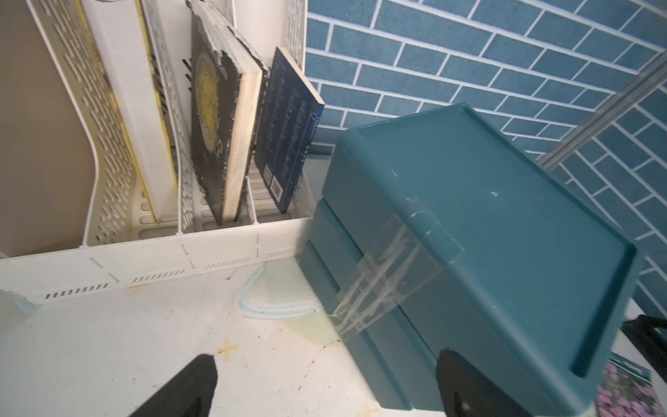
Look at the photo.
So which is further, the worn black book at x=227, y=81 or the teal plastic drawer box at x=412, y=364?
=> The worn black book
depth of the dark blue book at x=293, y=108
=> 310 millimetres
